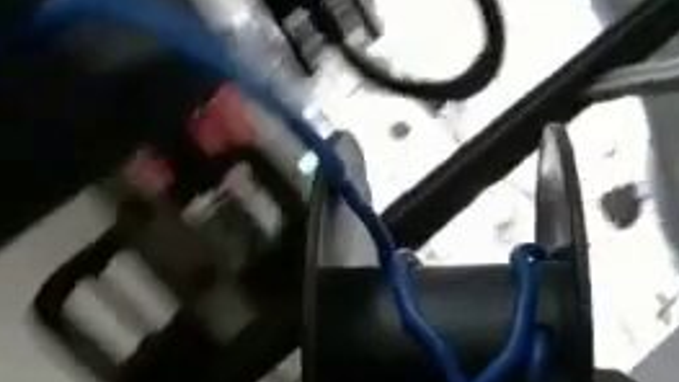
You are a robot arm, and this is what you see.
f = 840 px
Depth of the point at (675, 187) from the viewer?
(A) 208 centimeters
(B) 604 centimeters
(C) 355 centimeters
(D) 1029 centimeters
(C)
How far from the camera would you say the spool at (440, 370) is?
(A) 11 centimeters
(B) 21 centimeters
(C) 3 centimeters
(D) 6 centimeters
(A)
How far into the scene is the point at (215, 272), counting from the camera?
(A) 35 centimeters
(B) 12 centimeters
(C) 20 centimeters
(C)
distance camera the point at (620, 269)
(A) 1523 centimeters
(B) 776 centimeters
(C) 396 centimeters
(C)
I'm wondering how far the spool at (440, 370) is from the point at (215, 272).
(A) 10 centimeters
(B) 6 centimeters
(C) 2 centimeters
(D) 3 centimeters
(A)
